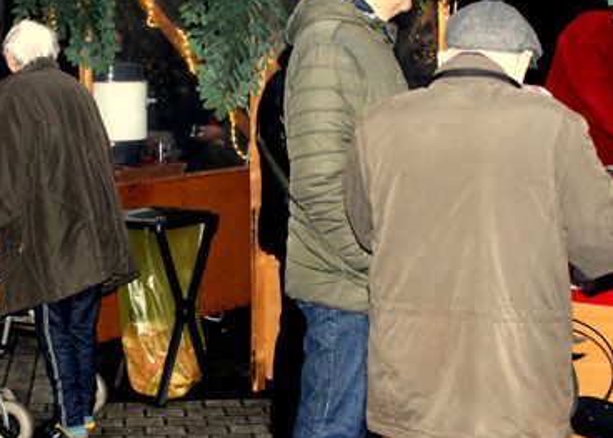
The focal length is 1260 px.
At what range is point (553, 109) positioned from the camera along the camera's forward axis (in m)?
2.90

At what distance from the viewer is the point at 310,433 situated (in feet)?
11.8

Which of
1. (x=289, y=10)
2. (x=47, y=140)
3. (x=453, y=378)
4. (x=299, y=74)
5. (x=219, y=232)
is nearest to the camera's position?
(x=453, y=378)

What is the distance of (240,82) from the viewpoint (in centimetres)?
571

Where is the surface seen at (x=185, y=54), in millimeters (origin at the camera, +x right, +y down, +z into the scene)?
(-712, -974, 7370)

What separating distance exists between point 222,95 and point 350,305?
2424mm

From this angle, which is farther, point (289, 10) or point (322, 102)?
point (289, 10)

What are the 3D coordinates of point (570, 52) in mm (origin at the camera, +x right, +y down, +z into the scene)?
(1308, -828, 6298)

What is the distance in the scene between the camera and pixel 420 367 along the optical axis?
2.99m

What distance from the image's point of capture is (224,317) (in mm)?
8173

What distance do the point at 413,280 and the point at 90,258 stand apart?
259 cm

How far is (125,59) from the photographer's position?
750 cm

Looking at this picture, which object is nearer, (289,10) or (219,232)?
(289,10)

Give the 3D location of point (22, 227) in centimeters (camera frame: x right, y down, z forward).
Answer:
(-119, 4, 523)

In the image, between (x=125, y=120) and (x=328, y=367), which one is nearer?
(x=328, y=367)

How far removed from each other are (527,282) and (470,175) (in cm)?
27

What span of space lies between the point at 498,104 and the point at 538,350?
0.57 m

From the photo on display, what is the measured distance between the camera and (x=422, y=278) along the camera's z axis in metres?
2.96

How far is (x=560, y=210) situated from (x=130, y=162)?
4.80 metres

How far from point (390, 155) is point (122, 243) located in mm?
2687

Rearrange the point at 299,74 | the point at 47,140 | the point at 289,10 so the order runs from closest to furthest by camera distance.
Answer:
the point at 299,74 → the point at 47,140 → the point at 289,10

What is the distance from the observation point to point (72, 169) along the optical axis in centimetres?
525

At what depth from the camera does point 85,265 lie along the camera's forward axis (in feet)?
17.3
